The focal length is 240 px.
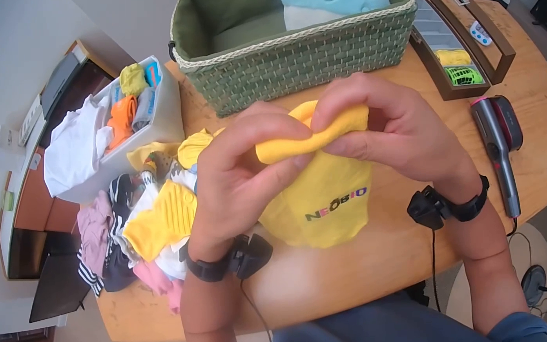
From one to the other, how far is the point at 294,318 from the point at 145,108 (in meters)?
0.46

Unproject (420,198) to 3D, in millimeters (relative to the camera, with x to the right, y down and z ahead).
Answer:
(159, 26, 226)

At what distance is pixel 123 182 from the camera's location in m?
0.43

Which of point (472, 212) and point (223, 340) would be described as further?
point (223, 340)

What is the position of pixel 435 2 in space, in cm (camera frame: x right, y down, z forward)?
(39.1, -45.9, 40.4)

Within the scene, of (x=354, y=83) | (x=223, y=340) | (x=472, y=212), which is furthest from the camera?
(x=223, y=340)

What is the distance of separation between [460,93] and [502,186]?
0.670 feet

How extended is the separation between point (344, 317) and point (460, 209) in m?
0.26

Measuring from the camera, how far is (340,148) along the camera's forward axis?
0.532 ft

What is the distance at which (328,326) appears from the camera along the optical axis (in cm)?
31.7

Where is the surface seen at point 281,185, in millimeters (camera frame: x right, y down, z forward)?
(6, 10, 171)

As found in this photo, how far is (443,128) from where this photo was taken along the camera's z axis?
0.15m

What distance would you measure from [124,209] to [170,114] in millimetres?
206

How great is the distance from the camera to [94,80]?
2.830ft

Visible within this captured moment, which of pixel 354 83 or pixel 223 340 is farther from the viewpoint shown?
pixel 223 340

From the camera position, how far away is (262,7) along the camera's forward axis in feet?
1.67

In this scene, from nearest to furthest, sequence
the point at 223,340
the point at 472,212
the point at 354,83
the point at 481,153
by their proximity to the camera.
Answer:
the point at 354,83, the point at 472,212, the point at 223,340, the point at 481,153

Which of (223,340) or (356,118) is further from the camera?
(223,340)

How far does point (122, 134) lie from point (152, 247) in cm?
21.6

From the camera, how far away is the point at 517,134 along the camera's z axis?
11.19 inches

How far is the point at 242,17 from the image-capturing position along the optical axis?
516 millimetres

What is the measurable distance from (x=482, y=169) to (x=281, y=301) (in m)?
0.47

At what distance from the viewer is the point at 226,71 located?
0.35 m
